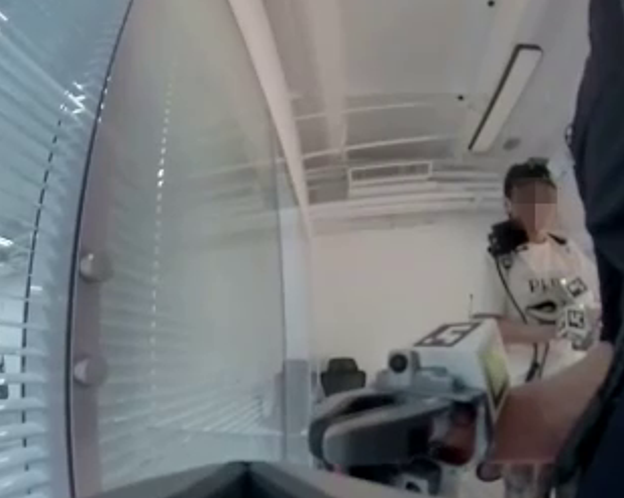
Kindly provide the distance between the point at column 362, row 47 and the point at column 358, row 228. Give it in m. approx. 1.882 m
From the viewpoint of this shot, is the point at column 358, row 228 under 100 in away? no
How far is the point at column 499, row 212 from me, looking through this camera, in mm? approx. 3524 mm
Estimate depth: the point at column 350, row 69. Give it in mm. approx. 2449 mm
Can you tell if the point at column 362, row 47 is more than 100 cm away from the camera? yes
